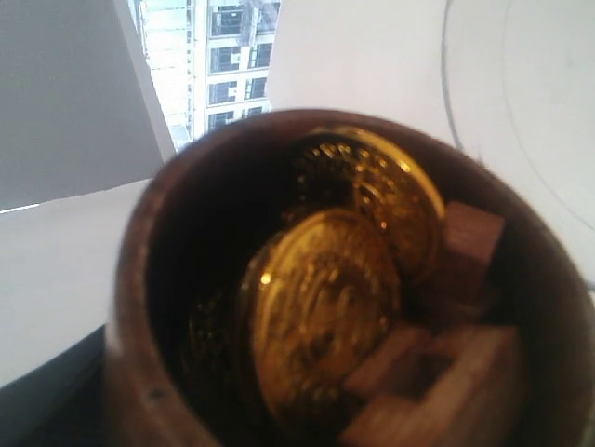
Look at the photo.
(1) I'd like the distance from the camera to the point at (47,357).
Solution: ~0.486 meters
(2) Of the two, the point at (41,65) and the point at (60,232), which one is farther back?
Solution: the point at (41,65)
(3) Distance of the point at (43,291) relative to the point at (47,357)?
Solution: ~0.075 meters
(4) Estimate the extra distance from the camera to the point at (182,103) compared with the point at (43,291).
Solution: ~2.548 meters
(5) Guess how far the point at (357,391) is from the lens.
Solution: ~0.074 meters
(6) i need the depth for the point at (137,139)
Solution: ~1.014 meters
